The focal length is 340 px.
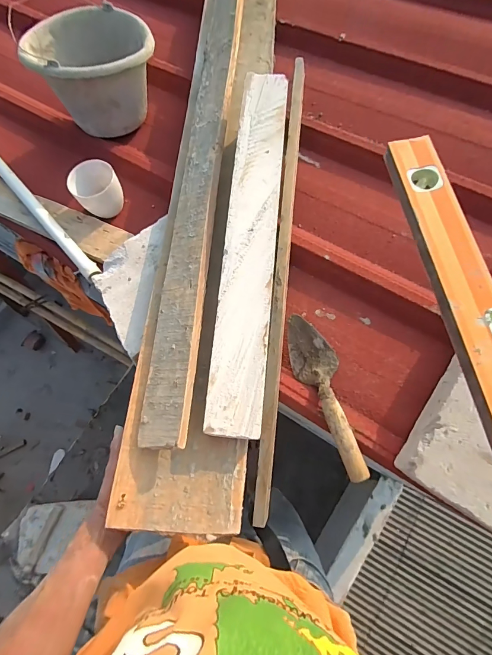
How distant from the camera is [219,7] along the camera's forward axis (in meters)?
0.797

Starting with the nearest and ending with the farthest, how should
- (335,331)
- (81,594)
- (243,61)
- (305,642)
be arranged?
1. (305,642)
2. (81,594)
3. (335,331)
4. (243,61)

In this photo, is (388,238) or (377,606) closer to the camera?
(388,238)

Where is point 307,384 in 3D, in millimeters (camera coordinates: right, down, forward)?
(107, 99, 592)

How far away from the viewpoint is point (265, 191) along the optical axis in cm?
53.3

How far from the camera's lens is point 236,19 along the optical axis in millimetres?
741

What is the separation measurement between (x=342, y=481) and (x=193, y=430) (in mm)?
977

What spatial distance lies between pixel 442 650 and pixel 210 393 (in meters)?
0.938

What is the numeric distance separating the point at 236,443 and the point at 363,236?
46.6 cm

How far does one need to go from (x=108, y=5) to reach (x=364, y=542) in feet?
4.944

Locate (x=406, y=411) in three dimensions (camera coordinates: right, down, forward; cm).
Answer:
(26.4, 13.9, 55.8)

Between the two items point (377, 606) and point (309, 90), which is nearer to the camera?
point (309, 90)

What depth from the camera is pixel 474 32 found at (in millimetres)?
749

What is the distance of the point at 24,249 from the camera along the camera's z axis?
144.9cm

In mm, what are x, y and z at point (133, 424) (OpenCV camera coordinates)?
(-158, 137, 477)

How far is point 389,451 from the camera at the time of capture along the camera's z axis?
54.4cm

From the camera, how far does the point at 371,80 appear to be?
0.785 meters

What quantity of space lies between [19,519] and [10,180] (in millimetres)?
1139

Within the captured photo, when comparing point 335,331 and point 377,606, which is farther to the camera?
point 377,606

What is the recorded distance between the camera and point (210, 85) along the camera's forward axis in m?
0.692

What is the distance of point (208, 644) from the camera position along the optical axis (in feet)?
0.728

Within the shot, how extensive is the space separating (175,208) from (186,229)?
6.8 centimetres

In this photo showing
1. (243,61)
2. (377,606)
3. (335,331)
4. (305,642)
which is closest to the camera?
(305,642)
